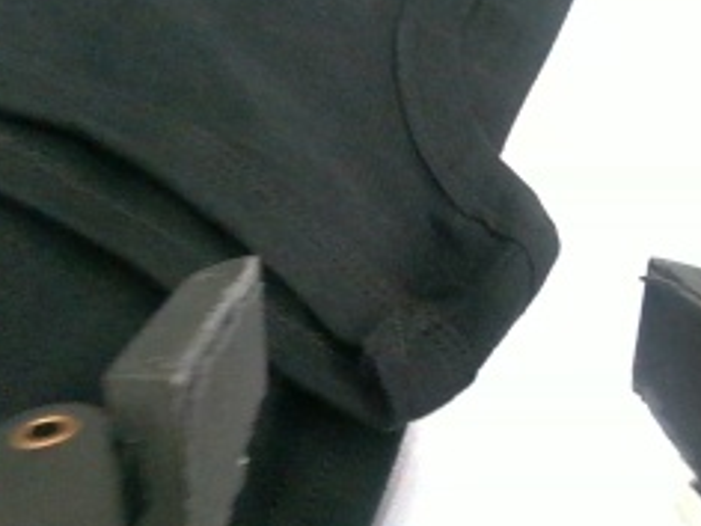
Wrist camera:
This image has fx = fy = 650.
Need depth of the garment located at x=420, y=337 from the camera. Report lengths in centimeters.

11.7 cm.

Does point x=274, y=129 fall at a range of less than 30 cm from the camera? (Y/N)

Y.

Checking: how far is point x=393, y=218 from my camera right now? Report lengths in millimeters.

153 mm.

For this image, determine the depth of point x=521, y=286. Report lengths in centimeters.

12.7 cm.

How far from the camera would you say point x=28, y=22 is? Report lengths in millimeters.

151 mm.

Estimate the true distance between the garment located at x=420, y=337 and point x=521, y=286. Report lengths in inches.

1.0 in.

